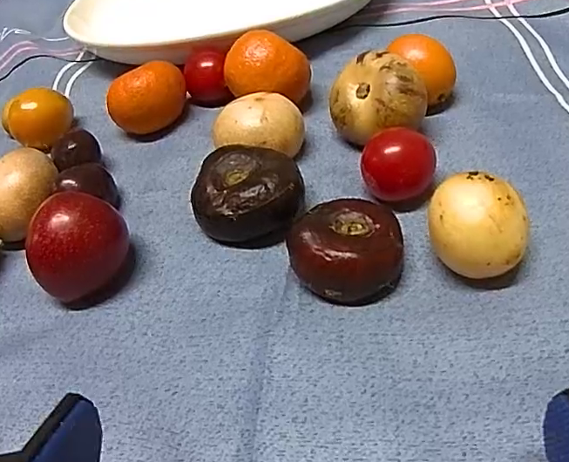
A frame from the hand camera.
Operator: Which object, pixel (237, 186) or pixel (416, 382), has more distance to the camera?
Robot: Pixel (237, 186).
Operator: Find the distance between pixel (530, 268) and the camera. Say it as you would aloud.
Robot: Eighteen centimetres.
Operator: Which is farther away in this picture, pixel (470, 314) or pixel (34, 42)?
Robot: Pixel (34, 42).
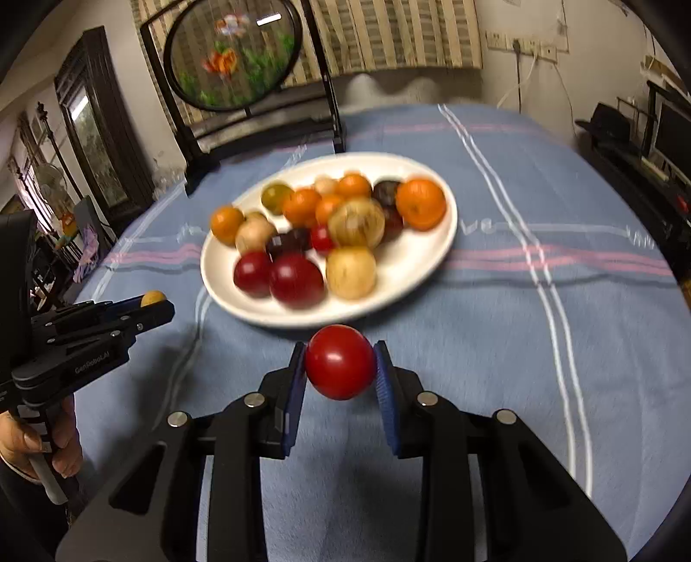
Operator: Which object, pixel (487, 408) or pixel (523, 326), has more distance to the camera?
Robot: Pixel (523, 326).
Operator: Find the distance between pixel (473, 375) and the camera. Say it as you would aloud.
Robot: Fifteen centimetres.
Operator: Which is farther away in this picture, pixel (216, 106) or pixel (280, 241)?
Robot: Pixel (216, 106).
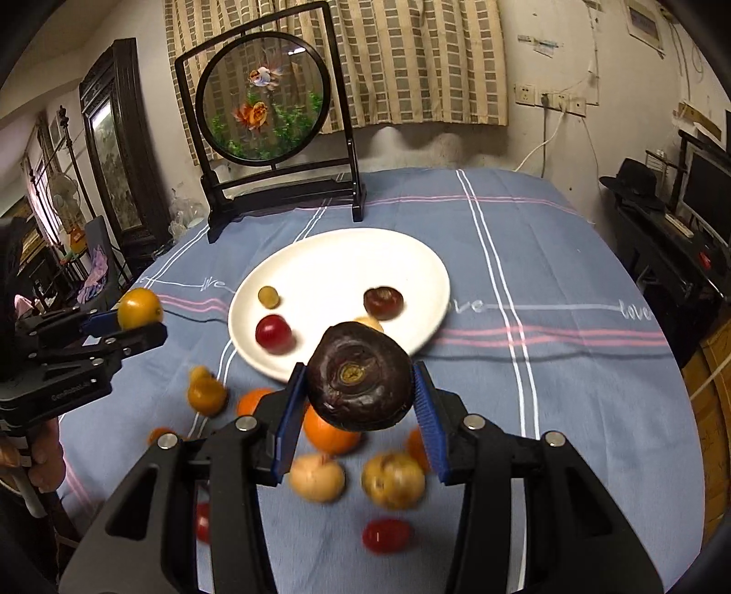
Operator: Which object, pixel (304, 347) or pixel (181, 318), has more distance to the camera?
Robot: Pixel (181, 318).
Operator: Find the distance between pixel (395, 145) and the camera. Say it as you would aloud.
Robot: One hundred three centimetres.
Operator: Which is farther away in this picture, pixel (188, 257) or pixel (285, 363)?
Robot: Pixel (188, 257).
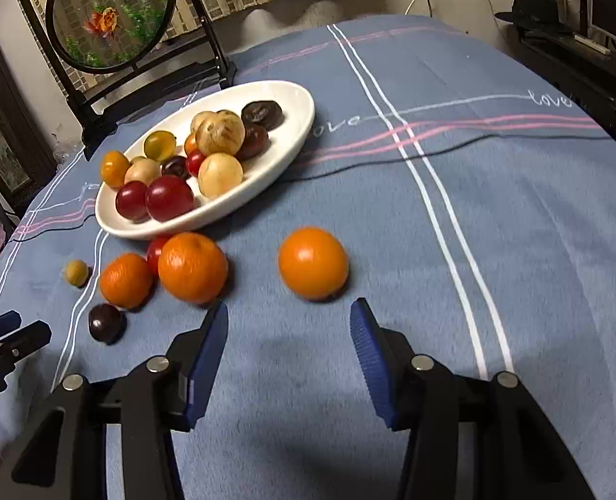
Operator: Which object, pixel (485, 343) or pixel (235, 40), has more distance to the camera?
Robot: Pixel (235, 40).
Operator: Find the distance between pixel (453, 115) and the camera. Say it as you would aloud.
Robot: Twenty-two centimetres.
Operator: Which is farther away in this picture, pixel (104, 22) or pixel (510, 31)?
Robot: Pixel (510, 31).
